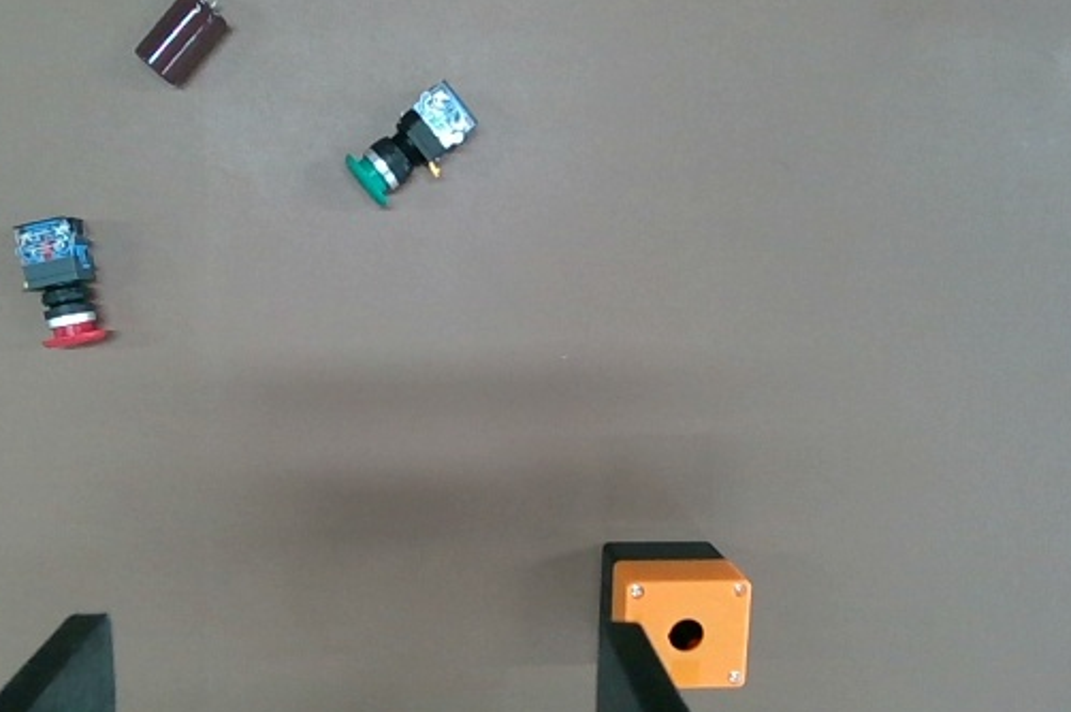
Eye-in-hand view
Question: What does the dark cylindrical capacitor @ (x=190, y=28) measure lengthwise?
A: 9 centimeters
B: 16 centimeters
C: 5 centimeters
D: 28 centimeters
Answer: C

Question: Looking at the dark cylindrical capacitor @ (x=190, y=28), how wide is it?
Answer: 3 centimeters.

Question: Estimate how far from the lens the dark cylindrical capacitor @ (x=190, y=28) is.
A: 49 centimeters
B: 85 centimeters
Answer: A

